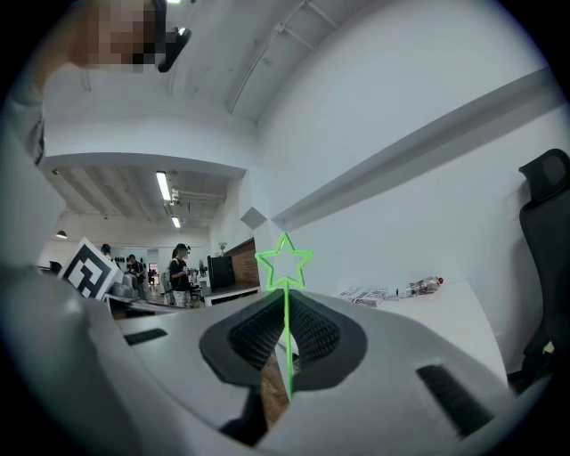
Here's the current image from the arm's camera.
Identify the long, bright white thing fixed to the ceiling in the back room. It is a ceiling light.
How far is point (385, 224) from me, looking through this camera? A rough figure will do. It's 26in away.
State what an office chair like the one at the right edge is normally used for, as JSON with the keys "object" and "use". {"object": "office chair", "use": "sitting on, usually at a desk"}
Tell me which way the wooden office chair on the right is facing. The office chair on the right isn't wooden; it is black, and which way it faces isn't clear.
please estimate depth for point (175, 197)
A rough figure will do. Close to 106in.
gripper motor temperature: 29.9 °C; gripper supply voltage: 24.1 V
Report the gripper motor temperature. 29.9 °C
